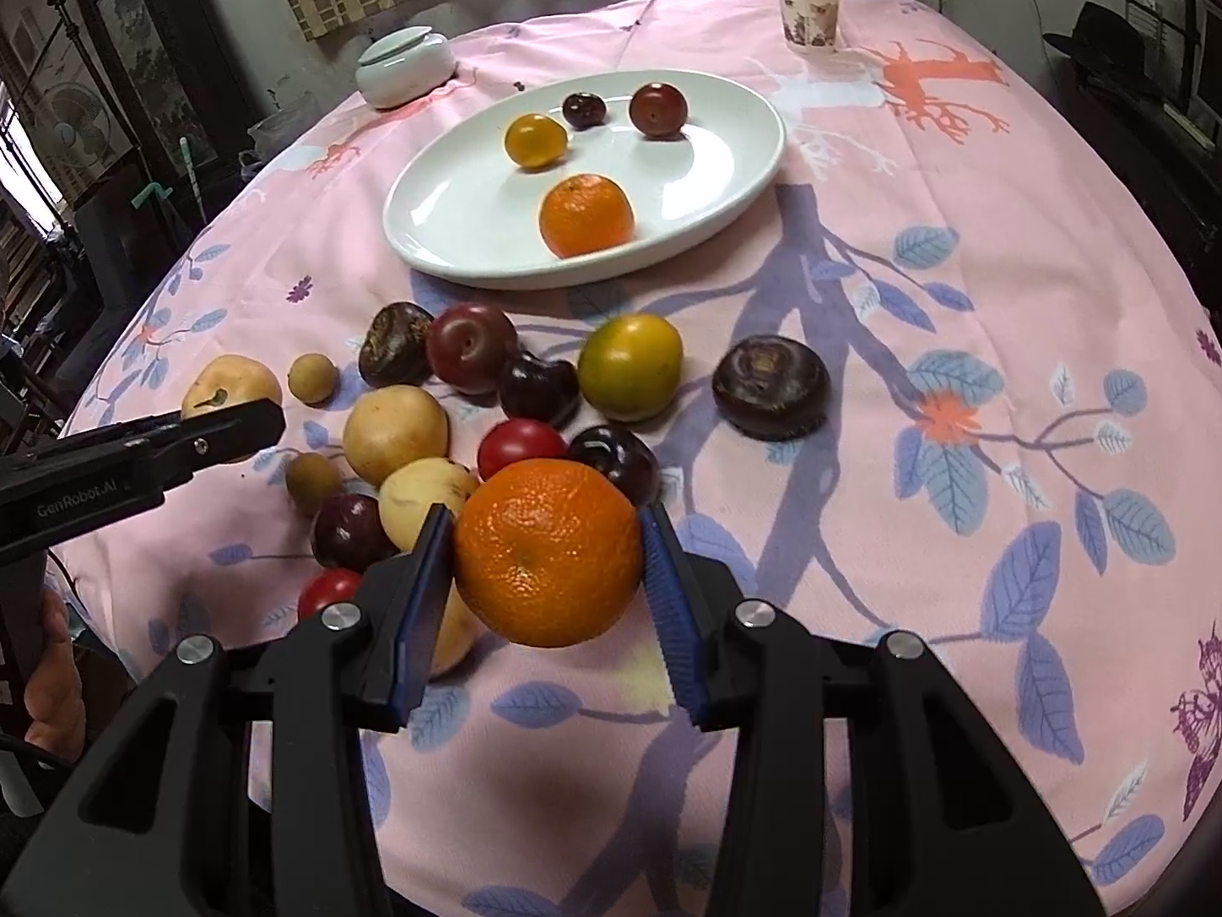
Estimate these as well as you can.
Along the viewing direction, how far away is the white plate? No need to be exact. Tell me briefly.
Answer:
Approximately 33 centimetres.
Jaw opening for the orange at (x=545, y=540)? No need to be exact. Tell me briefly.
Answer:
4 centimetres wide.
